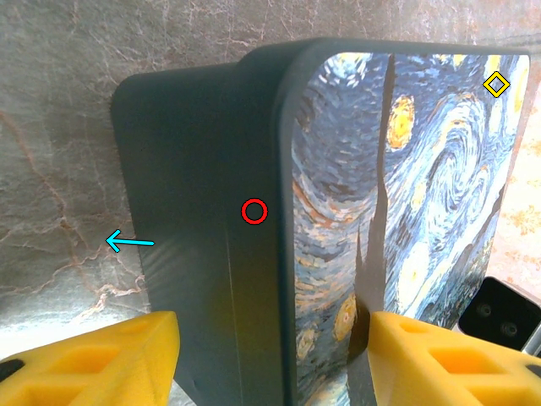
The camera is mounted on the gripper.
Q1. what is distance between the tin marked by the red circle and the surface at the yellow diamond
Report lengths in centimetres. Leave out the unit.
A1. 11.6

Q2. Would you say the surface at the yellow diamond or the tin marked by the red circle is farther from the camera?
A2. surface at the yellow diamond

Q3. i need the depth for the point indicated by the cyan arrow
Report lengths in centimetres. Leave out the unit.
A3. 11.0

